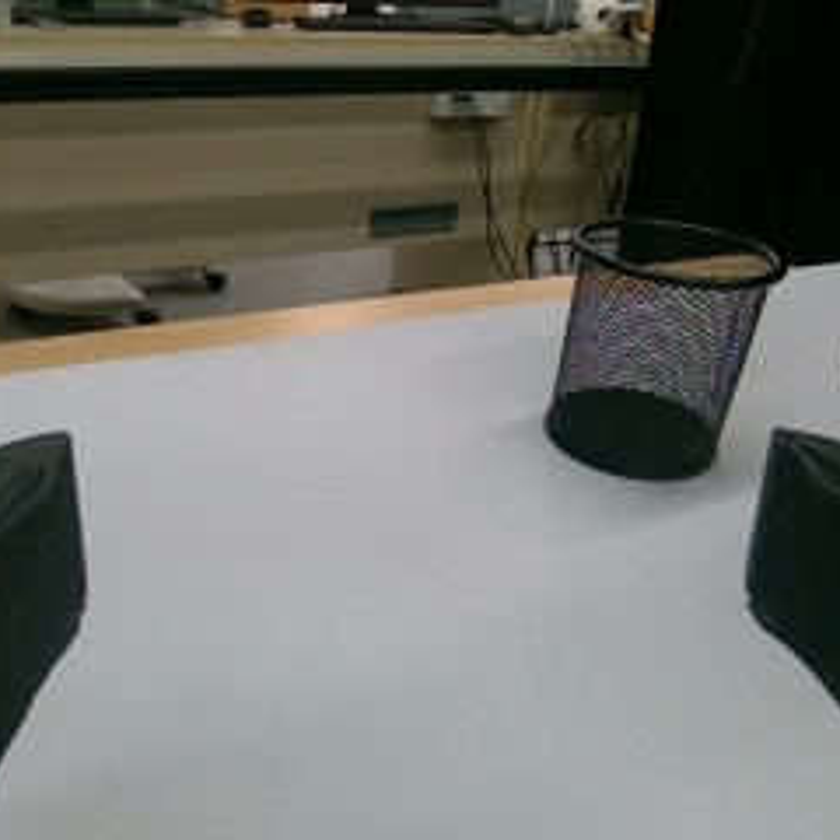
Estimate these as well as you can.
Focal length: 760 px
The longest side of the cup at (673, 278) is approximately 125mm.
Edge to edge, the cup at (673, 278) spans 75mm.
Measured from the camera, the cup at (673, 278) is 301mm away.
